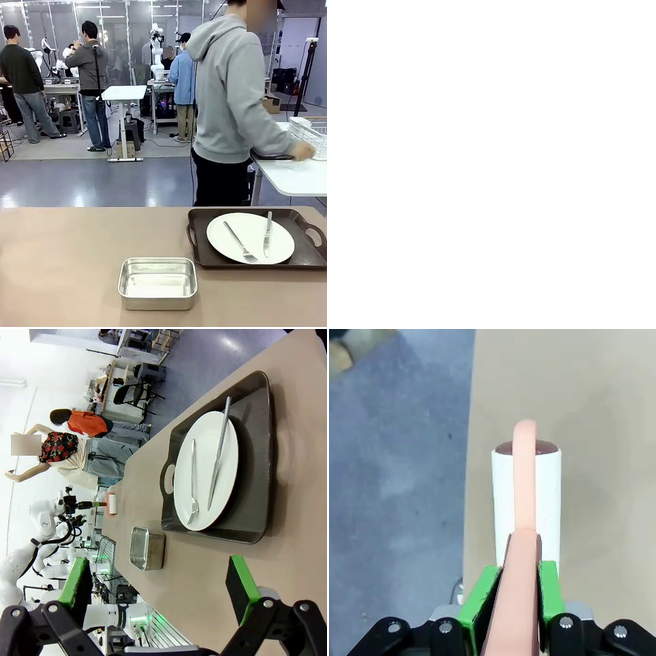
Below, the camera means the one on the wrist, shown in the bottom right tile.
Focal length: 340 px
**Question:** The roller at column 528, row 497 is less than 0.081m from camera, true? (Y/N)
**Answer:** N

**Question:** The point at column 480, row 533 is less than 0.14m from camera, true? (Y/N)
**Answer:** N

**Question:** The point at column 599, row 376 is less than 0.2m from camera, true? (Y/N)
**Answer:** N

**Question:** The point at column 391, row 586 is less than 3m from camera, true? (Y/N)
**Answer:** Y

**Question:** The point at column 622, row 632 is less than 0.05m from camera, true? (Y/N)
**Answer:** N

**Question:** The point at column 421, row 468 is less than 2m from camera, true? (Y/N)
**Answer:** Y

